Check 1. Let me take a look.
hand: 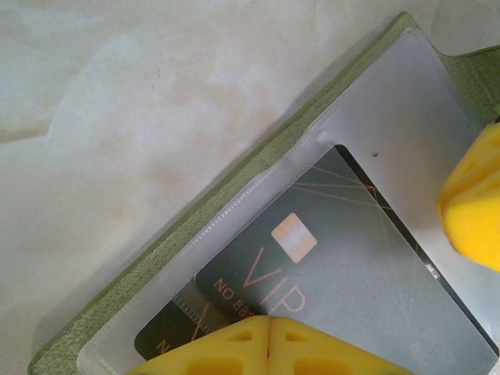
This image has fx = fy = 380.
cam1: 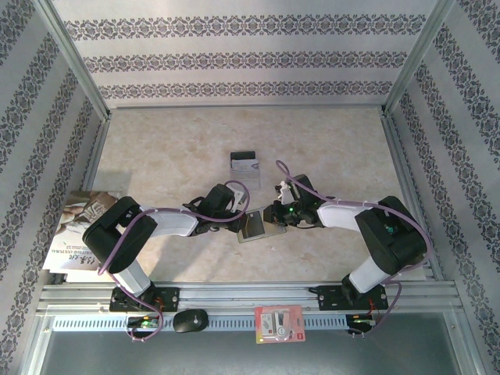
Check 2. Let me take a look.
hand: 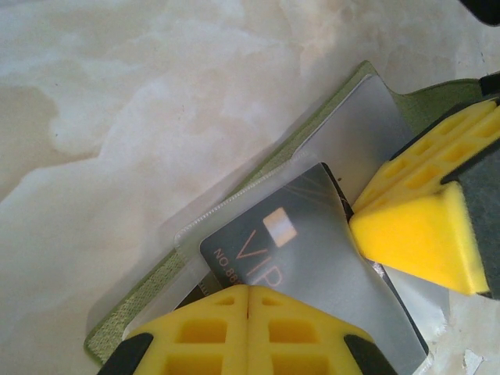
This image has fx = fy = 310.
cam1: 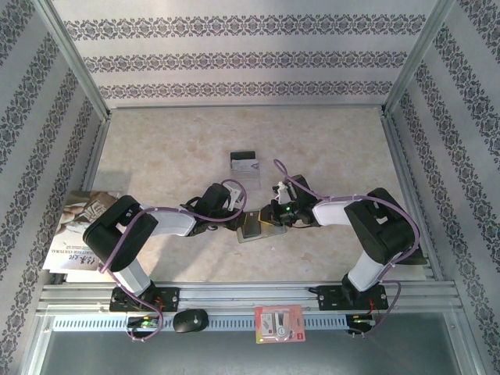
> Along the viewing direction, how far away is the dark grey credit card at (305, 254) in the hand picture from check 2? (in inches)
4.0 in
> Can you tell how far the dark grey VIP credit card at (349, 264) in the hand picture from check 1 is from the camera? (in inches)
4.1 in
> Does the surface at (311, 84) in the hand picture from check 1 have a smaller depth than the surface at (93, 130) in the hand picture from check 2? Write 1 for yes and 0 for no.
0
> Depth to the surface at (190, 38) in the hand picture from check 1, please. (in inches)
4.1 in
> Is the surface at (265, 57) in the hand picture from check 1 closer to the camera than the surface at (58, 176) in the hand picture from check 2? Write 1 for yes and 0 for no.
0
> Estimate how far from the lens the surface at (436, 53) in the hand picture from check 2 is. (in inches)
7.0 in
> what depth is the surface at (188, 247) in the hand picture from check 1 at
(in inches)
3.8 in
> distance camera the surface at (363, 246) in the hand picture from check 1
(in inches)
4.1 in
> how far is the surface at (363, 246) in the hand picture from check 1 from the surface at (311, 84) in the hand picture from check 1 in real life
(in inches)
2.1 in
